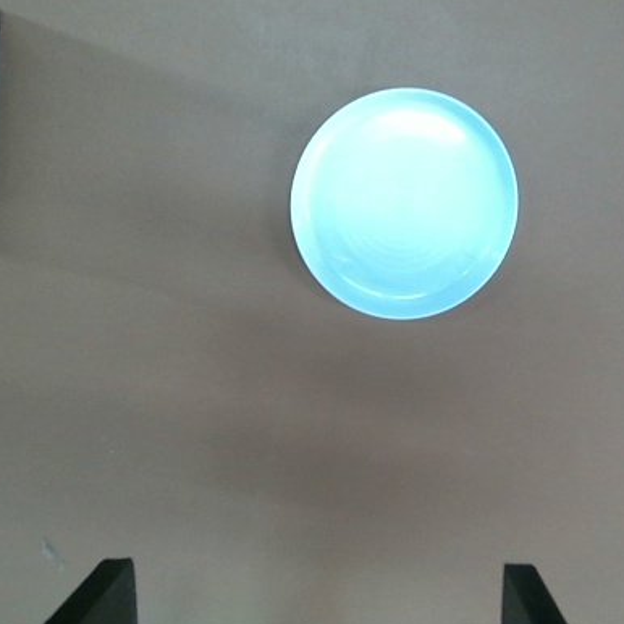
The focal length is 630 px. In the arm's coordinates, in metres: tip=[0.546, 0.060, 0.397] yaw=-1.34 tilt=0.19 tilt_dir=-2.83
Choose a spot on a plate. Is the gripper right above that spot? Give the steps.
Plate: at (403, 194)
Going straight down, the gripper lands at: (341, 282)
Error right in the image ≈ 0.053 m
Error up in the image ≈ 0.072 m
Image right, in the arm's axes = (cos(yaw), sin(yaw)) = (cos(-1.34), sin(-1.34)) = (0.229, -0.973)
Image up, in the arm's axes = (-sin(yaw), cos(yaw)) = (0.973, 0.229)
Move = error right · image right + error up · image up = 0.053 · (0.229, -0.973) + 0.072 · (0.973, 0.229) = (0.082, -0.035) m
Target = tip + move = (0.546, 0.060) + (0.082, -0.035) = (0.628, 0.025) m
Distance to move = √(0.082² + (-0.035)²) = 0.089 m
Lined up (within 0.02 m)? 0.089 ≥ 0.02, so no
